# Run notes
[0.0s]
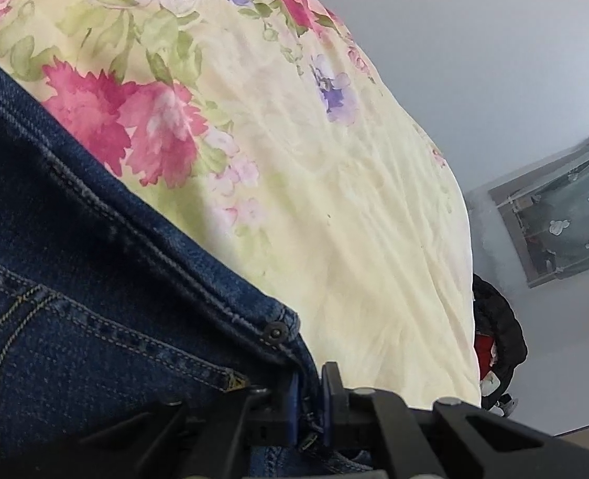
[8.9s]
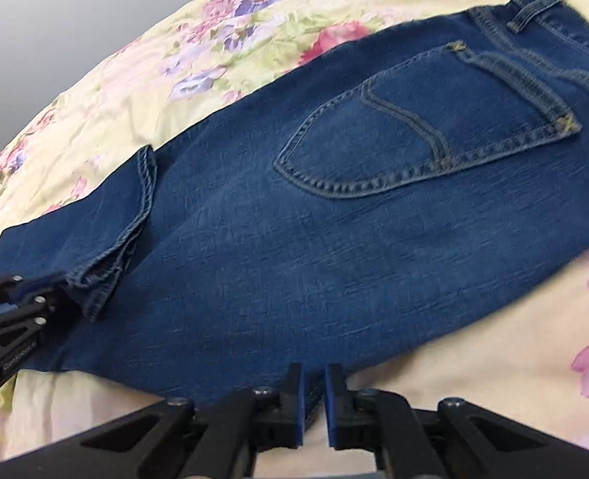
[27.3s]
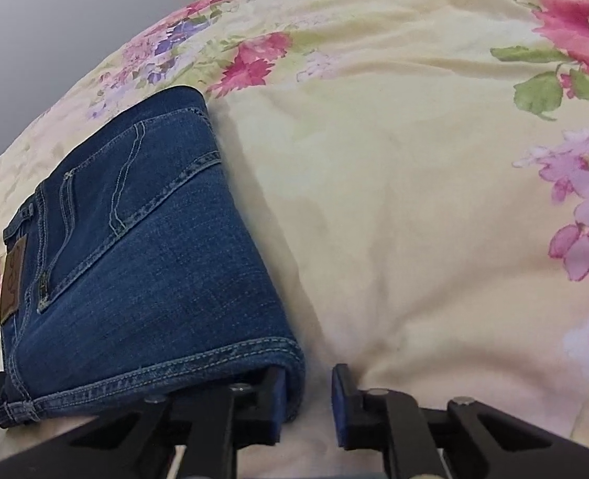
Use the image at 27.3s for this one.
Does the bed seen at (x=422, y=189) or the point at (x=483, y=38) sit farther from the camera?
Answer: The point at (x=483, y=38)
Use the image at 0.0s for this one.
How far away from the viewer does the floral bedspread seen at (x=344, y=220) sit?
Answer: 0.290 metres
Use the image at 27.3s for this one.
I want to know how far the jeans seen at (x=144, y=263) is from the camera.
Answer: 0.194 metres
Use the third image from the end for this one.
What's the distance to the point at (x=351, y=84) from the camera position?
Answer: 0.466 metres
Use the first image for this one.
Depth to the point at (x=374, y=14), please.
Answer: 1.421 metres
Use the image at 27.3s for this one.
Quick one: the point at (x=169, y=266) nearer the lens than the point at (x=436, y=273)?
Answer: No
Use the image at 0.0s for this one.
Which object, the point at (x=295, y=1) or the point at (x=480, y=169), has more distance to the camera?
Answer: The point at (x=480, y=169)
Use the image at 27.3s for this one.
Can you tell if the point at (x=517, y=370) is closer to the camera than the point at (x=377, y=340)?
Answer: Yes
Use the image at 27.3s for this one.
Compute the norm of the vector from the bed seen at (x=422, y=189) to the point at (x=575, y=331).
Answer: 0.102 metres
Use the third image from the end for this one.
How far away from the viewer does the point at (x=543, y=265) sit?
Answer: 2.012 metres
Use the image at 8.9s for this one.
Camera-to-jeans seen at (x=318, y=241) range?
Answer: 0.209 metres
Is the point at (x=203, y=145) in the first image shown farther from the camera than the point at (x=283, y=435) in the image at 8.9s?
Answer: Yes
